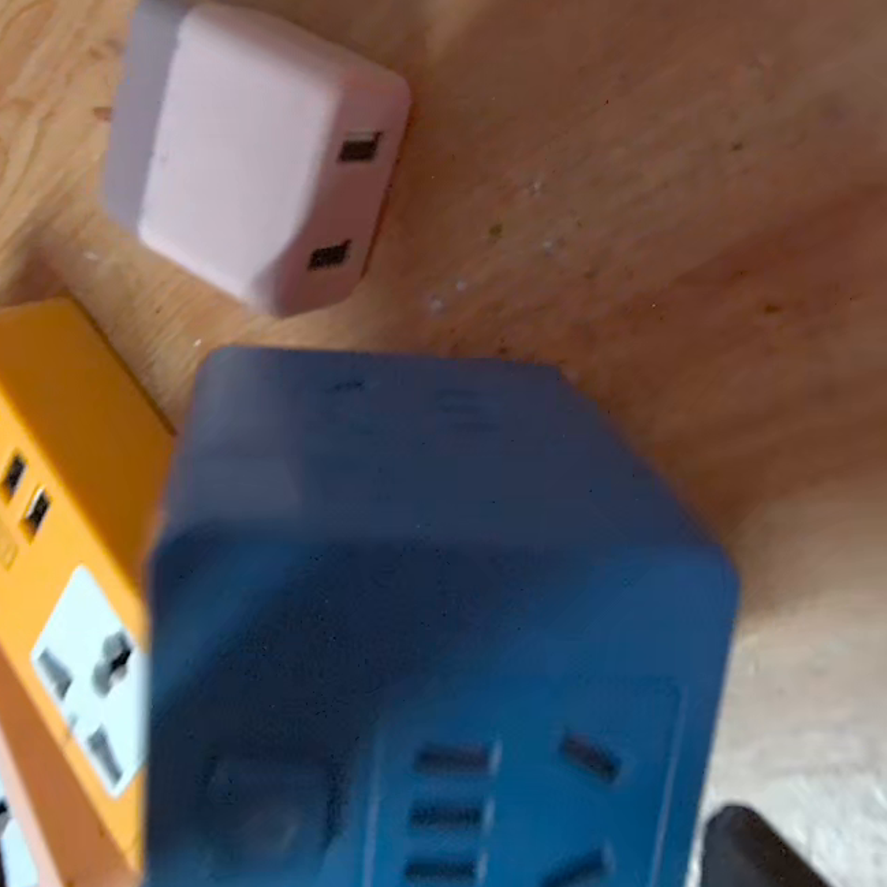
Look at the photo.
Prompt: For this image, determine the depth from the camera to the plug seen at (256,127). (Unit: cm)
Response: Approximately 14.7 cm.

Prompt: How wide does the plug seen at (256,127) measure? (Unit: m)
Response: Something like 0.049 m.

